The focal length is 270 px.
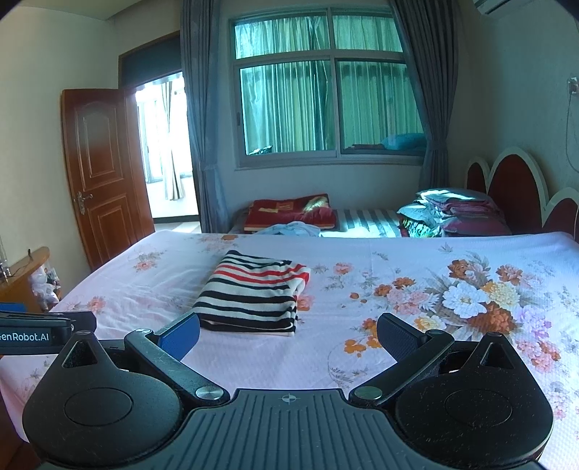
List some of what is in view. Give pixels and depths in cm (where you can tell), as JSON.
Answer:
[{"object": "bed", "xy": [398, 260], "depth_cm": 71.7}, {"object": "scalloped headboard", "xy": [514, 188], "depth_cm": 125.2}, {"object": "wooden door", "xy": [101, 170], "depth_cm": 200.5}, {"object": "curtained window", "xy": [326, 105]}]

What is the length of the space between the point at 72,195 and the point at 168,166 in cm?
215.7

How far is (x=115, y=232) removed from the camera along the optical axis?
2268mm

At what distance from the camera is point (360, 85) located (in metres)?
1.961

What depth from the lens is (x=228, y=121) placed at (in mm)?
2087

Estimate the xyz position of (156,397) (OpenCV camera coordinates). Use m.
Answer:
(-0.031, 0.035, 0.051)

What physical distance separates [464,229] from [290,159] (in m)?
1.497

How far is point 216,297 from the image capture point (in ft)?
1.772

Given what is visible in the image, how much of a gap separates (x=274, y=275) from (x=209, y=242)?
0.380 meters

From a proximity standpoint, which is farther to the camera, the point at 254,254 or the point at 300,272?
the point at 254,254

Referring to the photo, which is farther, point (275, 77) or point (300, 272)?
point (275, 77)

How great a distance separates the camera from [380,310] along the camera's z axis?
0.528 metres

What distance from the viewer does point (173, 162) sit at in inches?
146.18

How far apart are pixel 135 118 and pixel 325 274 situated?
2.758m

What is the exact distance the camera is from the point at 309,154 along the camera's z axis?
2156 millimetres

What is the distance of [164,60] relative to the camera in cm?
187.6

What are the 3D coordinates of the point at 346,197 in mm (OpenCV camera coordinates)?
(497, -444, 2196)

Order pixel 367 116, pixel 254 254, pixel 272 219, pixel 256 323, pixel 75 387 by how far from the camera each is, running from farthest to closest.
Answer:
1. pixel 367 116
2. pixel 272 219
3. pixel 254 254
4. pixel 256 323
5. pixel 75 387
